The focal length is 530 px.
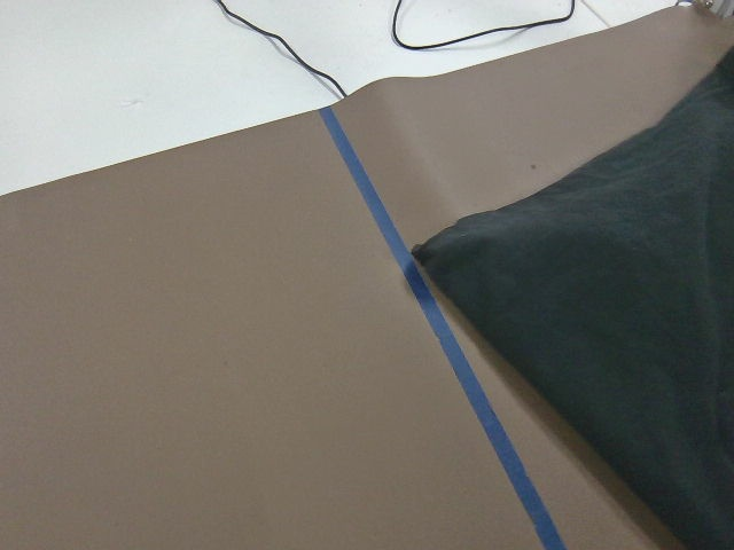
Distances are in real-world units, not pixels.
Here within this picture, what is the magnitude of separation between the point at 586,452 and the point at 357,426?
0.123 m

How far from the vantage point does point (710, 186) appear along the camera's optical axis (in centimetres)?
37.4

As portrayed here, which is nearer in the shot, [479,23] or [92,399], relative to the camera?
[92,399]

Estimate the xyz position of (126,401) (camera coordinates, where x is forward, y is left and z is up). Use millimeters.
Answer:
(300, 135, -70)

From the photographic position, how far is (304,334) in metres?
0.321

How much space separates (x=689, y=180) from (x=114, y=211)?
0.405 metres

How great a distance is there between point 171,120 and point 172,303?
0.304 metres

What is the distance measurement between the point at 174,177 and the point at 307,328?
0.158m

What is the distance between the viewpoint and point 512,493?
0.901ft

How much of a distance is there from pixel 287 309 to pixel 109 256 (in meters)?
0.126

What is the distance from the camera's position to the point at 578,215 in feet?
1.195

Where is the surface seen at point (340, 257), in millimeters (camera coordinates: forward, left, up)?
(349, 18, 14)

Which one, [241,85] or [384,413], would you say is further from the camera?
[241,85]

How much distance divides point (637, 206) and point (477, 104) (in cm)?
14.4

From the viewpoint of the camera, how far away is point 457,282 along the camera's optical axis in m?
0.335

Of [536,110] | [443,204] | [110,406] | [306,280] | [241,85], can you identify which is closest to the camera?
[110,406]

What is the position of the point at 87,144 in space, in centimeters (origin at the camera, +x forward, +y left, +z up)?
(54.3, 28.5, 13.6)

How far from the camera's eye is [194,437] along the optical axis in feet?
0.952

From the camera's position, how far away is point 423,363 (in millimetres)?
312

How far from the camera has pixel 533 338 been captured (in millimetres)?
317

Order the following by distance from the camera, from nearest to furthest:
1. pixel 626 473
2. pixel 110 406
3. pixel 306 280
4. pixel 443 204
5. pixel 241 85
pixel 626 473
pixel 110 406
pixel 306 280
pixel 443 204
pixel 241 85

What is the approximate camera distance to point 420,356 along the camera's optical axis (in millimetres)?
314
